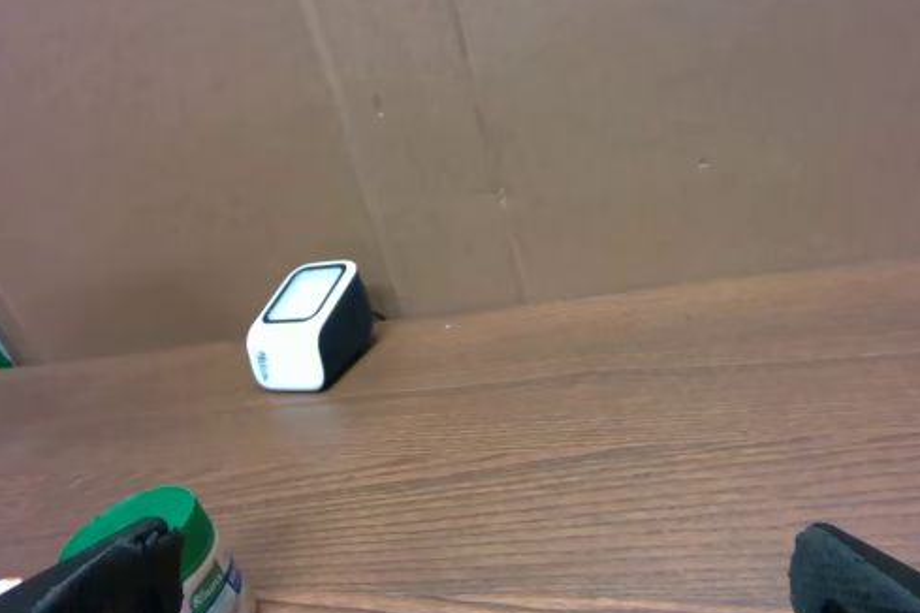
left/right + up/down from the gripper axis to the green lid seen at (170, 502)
17.2 centimetres left and 14.1 centimetres down
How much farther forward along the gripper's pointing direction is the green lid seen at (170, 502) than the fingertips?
around 17.5 centimetres
